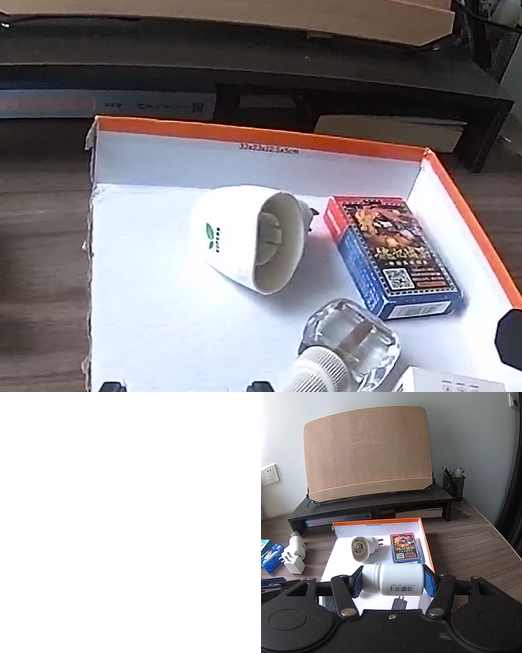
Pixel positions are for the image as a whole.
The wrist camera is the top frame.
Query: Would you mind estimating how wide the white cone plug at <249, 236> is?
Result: 6 cm.
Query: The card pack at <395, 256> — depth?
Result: 34 cm.
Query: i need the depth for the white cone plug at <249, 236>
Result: 29 cm.
